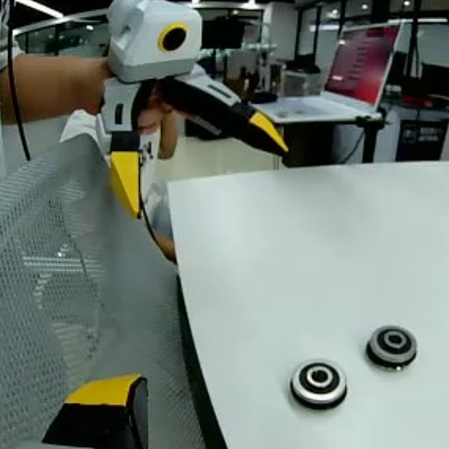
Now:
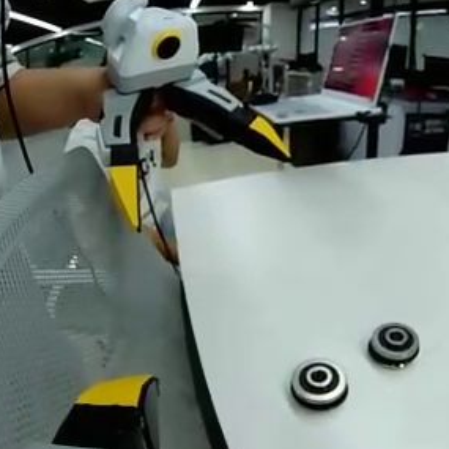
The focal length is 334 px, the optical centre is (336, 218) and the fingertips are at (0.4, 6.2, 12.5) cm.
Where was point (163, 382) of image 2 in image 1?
[152, 380]
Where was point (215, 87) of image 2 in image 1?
[214, 82]
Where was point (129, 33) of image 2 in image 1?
[135, 23]
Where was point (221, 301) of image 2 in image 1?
[218, 297]
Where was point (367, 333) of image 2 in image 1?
[366, 335]
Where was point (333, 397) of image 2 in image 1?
[332, 397]
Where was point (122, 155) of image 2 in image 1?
[123, 142]
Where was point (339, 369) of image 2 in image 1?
[339, 370]
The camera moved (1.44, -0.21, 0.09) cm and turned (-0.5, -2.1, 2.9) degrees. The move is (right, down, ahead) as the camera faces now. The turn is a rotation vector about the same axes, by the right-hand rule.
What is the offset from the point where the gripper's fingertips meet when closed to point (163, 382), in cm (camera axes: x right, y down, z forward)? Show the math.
Same point in image 1: (152, 380)
Lens distortion: too large to triangulate
Depth by eye ~ 21.2 cm
Right of the camera ~ -13.5 cm
Down from the camera ~ 12.7 cm
Offset = (right, down, depth) - fingertips = (-13.5, 12.7, 21.2) - (0.4, 6.2, 12.5) = (-13.9, 6.5, 8.7) cm
Between the fingers? no
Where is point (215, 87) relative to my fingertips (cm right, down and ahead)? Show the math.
Same point in image 1: (214, 82)
Lens distortion: too large to triangulate
Depth by eye ~ 27.4 cm
Right of the camera ~ -11.1 cm
Down from the camera ~ -12.0 cm
Offset = (right, down, depth) - fingertips = (-11.1, -12.0, 27.4) - (0.4, 6.2, 12.5) = (-11.5, -18.2, 14.9) cm
Between the fingers? no
